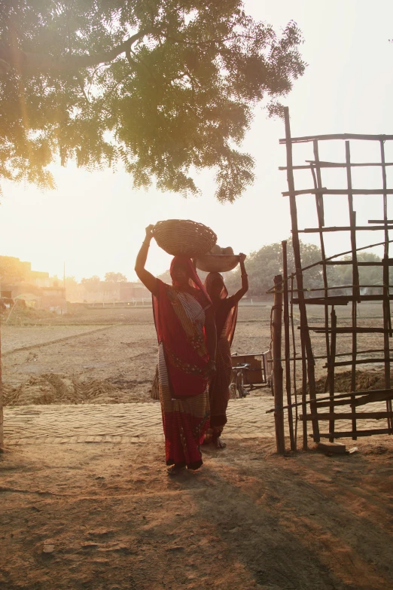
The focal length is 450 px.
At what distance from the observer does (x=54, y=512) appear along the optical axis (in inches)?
130

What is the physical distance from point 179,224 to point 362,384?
6892 millimetres

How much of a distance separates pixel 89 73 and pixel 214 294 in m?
4.12

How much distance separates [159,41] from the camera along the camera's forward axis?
6.58 meters

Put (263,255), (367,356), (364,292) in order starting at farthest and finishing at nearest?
(263,255) → (364,292) → (367,356)

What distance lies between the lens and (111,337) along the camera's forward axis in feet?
76.0

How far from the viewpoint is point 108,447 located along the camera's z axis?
520 cm

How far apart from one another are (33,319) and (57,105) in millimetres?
32798

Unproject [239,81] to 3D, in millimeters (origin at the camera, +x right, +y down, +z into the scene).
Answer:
(672, -3308, 6996)

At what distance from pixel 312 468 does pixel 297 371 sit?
26.0 ft

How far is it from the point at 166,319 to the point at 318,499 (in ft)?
6.58

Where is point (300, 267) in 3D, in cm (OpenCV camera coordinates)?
(105, -28, 459)

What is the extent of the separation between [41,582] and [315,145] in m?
4.56

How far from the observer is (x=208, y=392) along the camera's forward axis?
4.84m

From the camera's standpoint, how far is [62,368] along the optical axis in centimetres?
1370

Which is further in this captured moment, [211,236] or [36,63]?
[36,63]

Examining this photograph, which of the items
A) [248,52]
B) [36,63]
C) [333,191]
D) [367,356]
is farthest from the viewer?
[367,356]

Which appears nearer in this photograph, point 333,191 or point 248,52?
point 333,191

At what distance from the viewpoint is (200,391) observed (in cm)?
435

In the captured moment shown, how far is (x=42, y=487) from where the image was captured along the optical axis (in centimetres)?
381

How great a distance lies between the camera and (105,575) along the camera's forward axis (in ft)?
8.37

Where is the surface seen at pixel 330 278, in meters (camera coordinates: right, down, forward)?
(17.71, -2.18, 59.38)

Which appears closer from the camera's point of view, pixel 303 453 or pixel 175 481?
pixel 175 481
